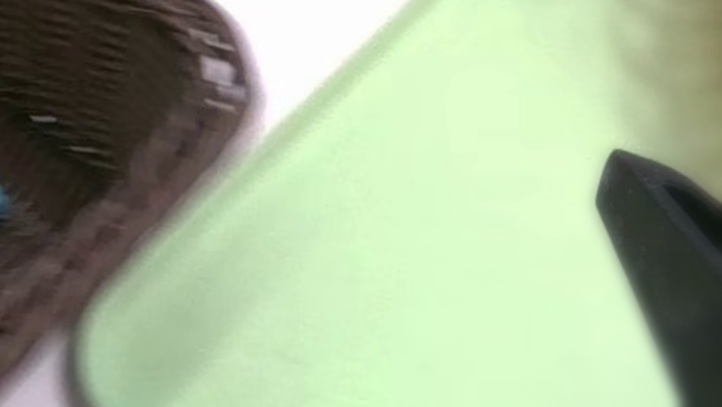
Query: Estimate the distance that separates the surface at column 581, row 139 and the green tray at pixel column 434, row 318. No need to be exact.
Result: approximately 92 mm
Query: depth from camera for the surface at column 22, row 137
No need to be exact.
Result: approximately 313 mm
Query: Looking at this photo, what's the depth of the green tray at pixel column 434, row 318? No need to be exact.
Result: approximately 302 mm
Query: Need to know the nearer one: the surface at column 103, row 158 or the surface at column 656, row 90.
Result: the surface at column 103, row 158
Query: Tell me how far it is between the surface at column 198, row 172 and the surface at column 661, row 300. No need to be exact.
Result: approximately 129 mm
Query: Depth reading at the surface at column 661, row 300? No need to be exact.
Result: approximately 114 mm
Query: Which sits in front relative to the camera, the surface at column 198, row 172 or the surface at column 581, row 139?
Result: the surface at column 198, row 172
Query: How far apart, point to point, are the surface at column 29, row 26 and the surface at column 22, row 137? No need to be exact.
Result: approximately 52 mm
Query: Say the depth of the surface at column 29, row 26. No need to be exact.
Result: approximately 277 mm
